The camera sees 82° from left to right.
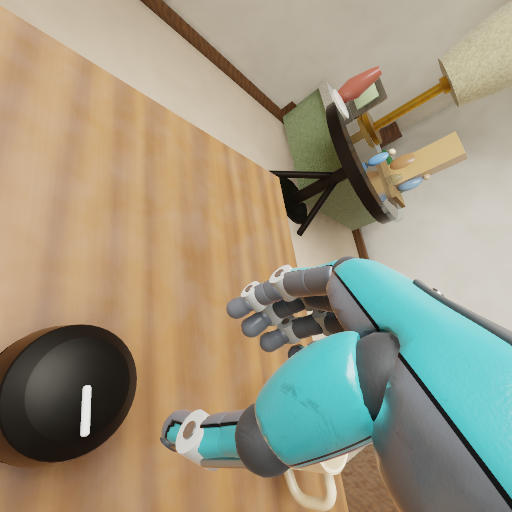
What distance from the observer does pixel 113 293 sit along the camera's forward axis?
27.0 cm

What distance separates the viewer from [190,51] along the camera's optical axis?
2.106 metres

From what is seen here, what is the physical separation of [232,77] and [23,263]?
2.662m

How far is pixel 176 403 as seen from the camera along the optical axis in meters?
0.280

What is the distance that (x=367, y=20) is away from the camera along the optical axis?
2190 mm

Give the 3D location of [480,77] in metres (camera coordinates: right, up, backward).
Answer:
(1.405, 1.117, -1.843)

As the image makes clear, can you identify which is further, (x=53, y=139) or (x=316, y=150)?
(x=316, y=150)

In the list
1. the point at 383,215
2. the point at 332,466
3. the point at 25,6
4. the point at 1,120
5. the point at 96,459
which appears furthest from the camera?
the point at 383,215

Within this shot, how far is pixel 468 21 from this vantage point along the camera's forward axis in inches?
91.05

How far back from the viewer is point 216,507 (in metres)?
0.276

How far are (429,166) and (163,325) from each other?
2.299 metres

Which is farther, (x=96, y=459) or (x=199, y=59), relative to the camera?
(x=199, y=59)

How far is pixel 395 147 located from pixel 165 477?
3896mm

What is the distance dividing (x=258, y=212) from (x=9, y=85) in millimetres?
340

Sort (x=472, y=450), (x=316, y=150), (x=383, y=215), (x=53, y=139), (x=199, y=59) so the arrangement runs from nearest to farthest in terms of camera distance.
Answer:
(x=472, y=450) < (x=53, y=139) < (x=383, y=215) < (x=199, y=59) < (x=316, y=150)

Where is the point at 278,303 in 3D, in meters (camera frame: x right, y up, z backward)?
(0.010, -0.020, -0.126)

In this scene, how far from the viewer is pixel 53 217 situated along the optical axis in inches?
9.93

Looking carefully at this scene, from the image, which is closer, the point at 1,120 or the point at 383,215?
the point at 1,120

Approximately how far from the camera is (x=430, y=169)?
205.6 cm

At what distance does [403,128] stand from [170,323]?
3863 mm

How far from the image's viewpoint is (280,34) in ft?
7.187

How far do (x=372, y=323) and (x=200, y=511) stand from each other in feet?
0.999

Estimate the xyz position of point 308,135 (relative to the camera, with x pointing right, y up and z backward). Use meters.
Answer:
(0.476, 1.092, -2.668)
